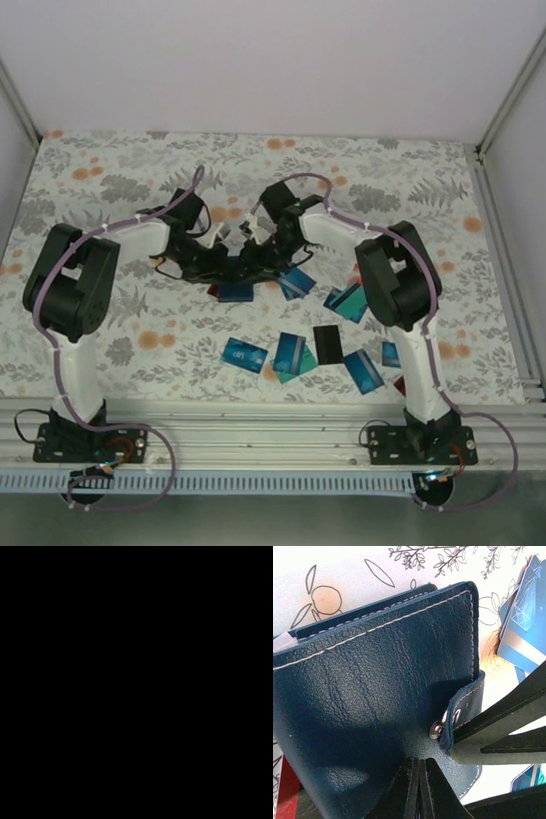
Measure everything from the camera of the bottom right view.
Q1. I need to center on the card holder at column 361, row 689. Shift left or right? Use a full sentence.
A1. To grasp the card holder at column 361, row 689, the jaws have to slide left.

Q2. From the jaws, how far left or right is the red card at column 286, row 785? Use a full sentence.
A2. In the left-right direction, the red card at column 286, row 785 is displaced from the claw by 4.6 centimetres to the left.

